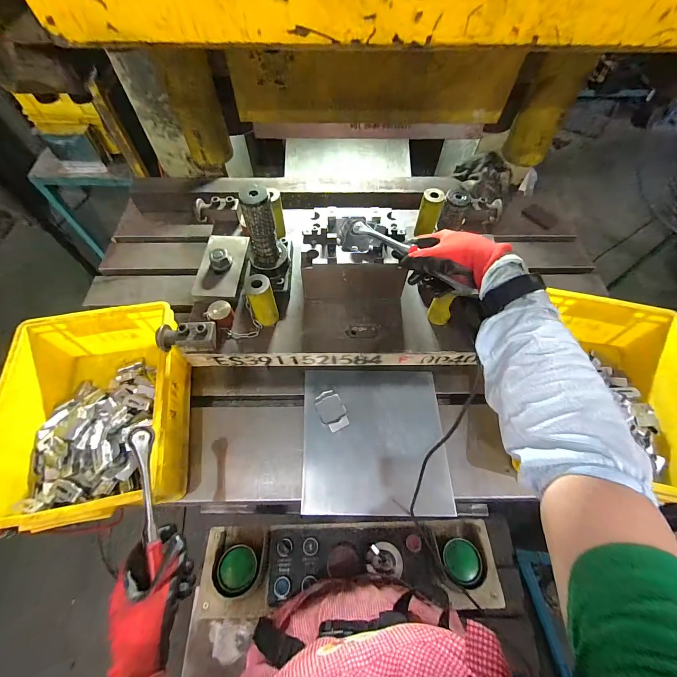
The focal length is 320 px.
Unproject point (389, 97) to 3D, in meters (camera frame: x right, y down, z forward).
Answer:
(0.044, -0.206, 0.274)

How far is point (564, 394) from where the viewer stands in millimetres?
295

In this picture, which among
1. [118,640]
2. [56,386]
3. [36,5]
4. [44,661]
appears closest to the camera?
[36,5]

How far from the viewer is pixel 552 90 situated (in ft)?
0.86

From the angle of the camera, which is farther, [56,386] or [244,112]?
[56,386]

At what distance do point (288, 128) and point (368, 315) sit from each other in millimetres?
337

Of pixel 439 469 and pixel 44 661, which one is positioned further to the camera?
pixel 44 661

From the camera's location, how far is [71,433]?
0.54m

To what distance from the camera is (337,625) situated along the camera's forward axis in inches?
14.78

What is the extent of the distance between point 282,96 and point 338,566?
71.0 centimetres

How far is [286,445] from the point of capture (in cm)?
62.1

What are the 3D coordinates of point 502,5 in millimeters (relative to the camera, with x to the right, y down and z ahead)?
(52, -106, 102)

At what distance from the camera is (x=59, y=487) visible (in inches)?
19.85

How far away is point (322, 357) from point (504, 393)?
0.30m

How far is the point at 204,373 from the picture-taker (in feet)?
2.16

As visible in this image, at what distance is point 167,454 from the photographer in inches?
21.30

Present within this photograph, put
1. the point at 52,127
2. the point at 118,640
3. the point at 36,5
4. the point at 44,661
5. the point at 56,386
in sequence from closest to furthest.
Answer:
the point at 36,5 < the point at 118,640 < the point at 56,386 < the point at 52,127 < the point at 44,661

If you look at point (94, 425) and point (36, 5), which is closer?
point (36, 5)

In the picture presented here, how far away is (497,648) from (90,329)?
0.73m

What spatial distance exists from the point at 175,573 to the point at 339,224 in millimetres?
527

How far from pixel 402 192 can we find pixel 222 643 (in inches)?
63.36

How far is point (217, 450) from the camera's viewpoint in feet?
1.97

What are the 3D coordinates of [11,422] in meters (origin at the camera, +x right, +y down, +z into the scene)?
(-0.528, 0.136, 0.518)
